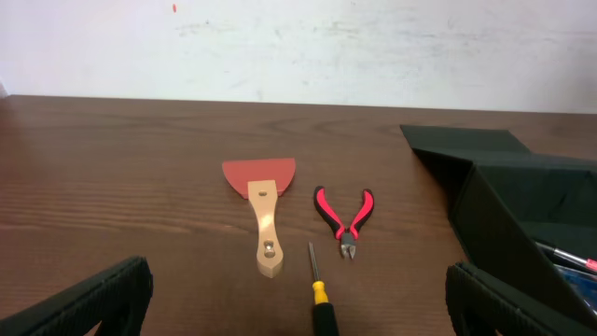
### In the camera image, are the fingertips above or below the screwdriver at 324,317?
above

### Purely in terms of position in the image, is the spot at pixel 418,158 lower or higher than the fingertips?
higher

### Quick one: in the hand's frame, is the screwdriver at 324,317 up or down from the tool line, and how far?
down 5.5 inches

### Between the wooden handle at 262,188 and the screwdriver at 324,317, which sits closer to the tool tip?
screwdriver

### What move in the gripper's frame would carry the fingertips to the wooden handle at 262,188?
left 1.8 inches / down 4.3 inches / forward 9.7 inches

